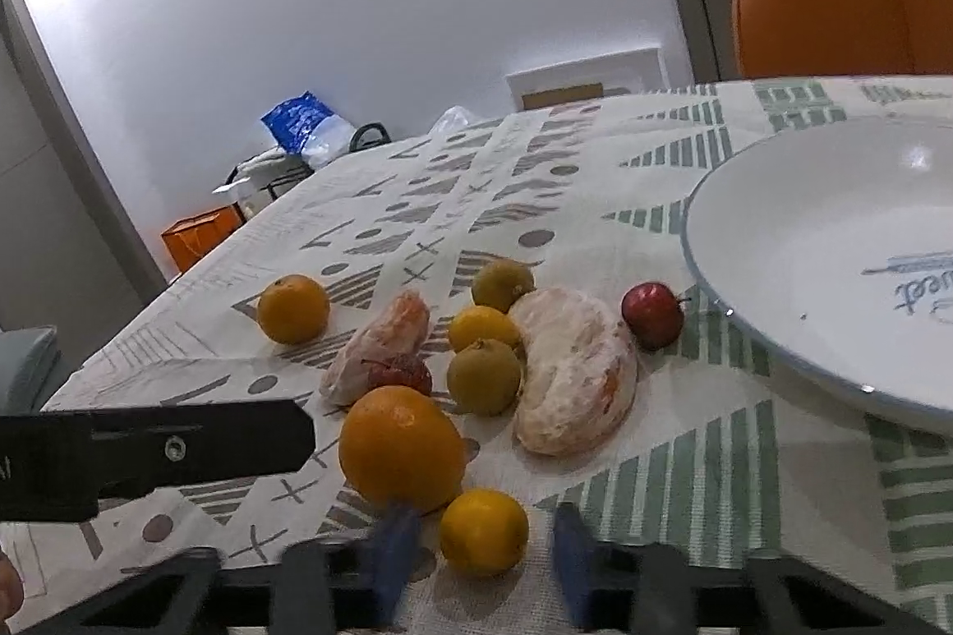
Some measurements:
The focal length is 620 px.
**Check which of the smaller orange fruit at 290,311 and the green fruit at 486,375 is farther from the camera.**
The smaller orange fruit.

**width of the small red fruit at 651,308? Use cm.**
2 cm.

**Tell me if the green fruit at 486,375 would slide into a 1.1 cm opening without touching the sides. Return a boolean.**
False

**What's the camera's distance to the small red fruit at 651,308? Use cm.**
21 cm.

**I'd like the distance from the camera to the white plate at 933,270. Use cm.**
19 cm.

